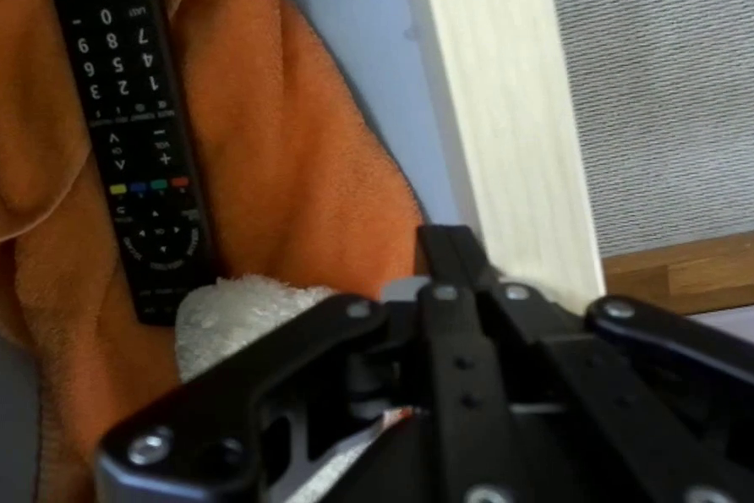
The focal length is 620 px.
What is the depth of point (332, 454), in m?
0.12
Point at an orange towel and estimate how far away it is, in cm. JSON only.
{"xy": [307, 173], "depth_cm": 30.6}
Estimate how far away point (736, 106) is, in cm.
87.2
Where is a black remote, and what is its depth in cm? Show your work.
Location: (120, 90)
Edge pixels: (84, 115), (181, 90)
Apparent size = √((181 − 84)² + (115 − 90)²) = 100 px
Actual size ≈ 4.9 cm
Distance from the camera = focal length × actual size ÷ apparent size = 620 × 4.9 ÷ 100 = 30.4 cm
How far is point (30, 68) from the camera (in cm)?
29.8
